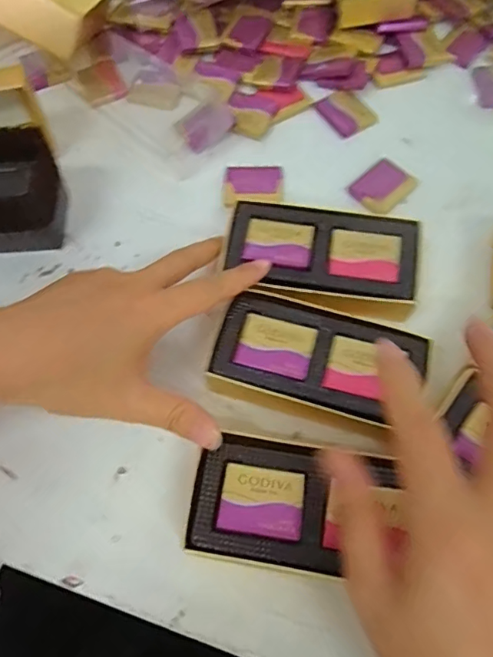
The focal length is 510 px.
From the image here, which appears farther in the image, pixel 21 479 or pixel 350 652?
pixel 21 479

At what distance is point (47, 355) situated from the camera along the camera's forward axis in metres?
0.228

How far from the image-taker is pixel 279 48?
0.408 metres

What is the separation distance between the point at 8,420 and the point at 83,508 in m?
0.069

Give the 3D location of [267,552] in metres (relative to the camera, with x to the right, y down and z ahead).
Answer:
(0.010, 0.102, 0.233)

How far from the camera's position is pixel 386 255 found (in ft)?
0.988

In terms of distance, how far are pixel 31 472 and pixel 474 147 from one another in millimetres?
363

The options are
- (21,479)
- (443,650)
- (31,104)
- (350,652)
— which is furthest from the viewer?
(31,104)

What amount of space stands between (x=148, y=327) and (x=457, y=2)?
38.2 centimetres

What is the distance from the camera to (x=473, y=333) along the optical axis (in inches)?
7.92

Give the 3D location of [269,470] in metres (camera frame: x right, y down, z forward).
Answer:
(0.011, 0.070, 0.251)

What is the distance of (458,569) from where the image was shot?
16.6cm

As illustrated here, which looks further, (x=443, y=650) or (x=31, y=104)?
(x=31, y=104)

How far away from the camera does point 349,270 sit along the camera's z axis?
298 mm

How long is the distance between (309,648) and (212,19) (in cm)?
44.9

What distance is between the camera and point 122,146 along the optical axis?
38.0 cm

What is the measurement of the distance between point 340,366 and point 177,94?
257 millimetres

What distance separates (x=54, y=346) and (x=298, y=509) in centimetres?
13.5

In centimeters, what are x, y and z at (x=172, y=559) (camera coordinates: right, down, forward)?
(-3.8, 11.9, 26.5)

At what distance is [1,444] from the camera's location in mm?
292

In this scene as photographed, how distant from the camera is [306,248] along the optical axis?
11.99 inches

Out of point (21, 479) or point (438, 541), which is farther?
point (21, 479)

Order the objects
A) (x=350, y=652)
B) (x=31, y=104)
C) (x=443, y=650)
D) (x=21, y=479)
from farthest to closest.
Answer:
(x=31, y=104), (x=21, y=479), (x=350, y=652), (x=443, y=650)
